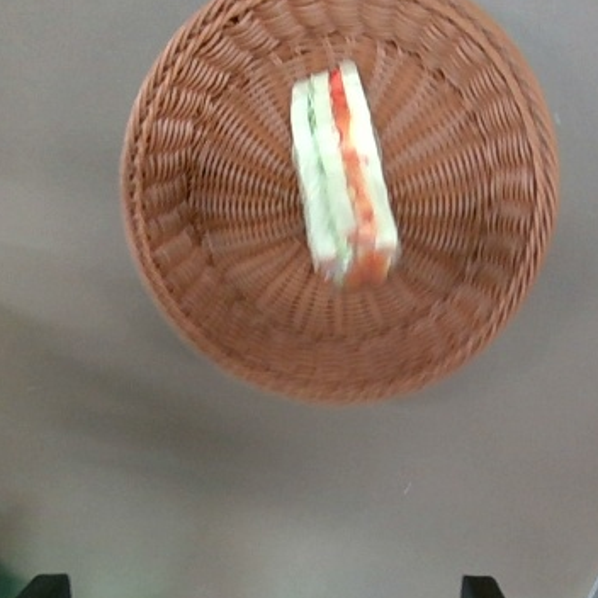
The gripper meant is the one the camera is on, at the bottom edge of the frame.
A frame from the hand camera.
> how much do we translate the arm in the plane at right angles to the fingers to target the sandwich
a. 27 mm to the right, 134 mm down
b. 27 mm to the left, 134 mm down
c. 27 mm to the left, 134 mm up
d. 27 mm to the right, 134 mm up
d. 27 mm to the right, 134 mm up
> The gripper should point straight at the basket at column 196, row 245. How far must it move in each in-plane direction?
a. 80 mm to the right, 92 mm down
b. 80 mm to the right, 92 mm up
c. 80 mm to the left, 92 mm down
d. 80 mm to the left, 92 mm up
d. 80 mm to the left, 92 mm up
